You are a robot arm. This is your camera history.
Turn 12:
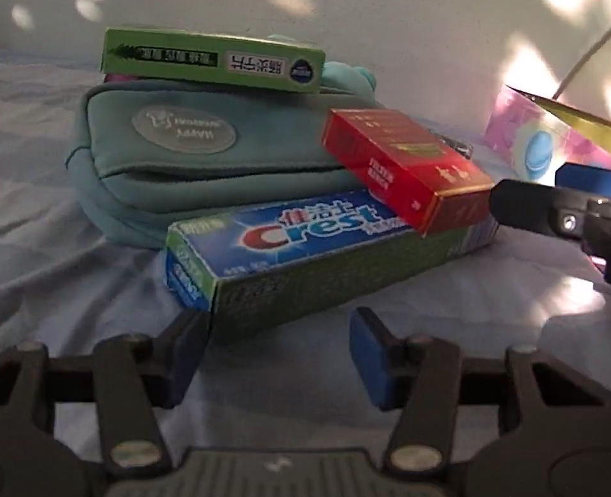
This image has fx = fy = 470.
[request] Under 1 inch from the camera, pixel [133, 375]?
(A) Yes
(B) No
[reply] B
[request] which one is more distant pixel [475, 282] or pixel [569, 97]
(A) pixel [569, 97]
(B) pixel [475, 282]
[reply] A
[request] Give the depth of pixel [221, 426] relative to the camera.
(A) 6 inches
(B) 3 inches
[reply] A
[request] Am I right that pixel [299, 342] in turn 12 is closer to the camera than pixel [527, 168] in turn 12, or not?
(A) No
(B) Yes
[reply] B
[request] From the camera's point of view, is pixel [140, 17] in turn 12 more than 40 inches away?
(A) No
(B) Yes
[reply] A
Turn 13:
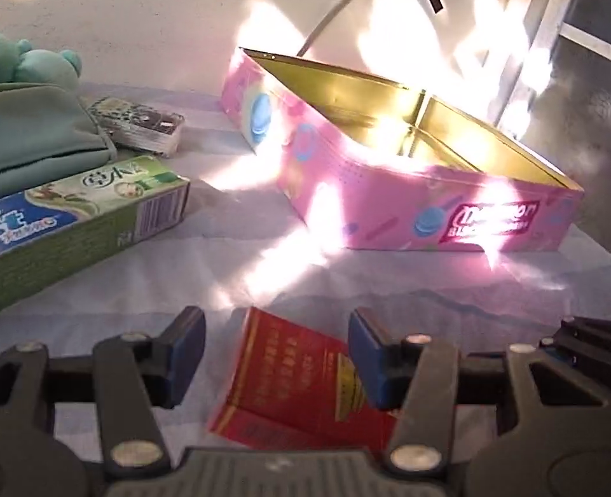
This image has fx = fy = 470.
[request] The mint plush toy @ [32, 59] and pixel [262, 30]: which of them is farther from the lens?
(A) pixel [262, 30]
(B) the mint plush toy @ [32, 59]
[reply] A
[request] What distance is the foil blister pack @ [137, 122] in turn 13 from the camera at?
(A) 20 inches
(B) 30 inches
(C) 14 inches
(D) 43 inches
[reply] C
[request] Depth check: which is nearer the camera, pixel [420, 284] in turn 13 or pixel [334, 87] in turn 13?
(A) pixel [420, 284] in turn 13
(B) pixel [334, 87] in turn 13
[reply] A
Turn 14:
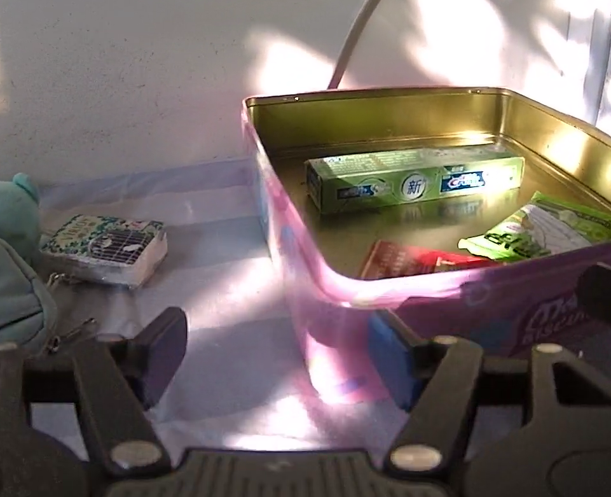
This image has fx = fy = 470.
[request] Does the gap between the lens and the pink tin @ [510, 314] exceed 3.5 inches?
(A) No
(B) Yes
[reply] B
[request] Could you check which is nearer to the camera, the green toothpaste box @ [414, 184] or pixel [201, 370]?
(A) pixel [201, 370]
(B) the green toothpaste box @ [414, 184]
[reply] A
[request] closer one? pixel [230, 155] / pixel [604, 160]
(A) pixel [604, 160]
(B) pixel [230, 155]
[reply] A
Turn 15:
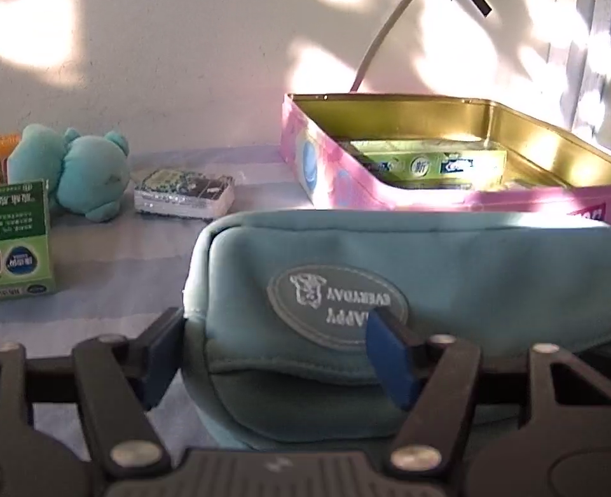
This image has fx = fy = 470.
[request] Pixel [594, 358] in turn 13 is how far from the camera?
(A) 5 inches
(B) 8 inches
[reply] B
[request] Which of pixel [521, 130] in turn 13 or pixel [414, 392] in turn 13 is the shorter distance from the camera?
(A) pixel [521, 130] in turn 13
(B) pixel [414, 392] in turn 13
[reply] B
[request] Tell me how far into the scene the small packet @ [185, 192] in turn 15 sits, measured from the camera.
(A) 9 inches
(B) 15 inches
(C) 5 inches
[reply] B
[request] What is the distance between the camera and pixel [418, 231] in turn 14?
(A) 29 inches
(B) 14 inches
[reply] B
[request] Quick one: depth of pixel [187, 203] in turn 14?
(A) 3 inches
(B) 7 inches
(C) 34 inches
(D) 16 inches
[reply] D
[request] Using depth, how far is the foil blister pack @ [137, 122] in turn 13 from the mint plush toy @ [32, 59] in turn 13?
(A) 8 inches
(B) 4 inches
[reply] B
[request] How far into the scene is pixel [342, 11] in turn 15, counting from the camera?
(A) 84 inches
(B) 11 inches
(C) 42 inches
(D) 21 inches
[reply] D
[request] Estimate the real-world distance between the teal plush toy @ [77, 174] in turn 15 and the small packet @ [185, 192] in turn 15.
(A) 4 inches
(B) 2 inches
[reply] A
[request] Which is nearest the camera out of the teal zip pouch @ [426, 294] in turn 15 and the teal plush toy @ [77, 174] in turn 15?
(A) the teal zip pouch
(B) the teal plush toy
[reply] A
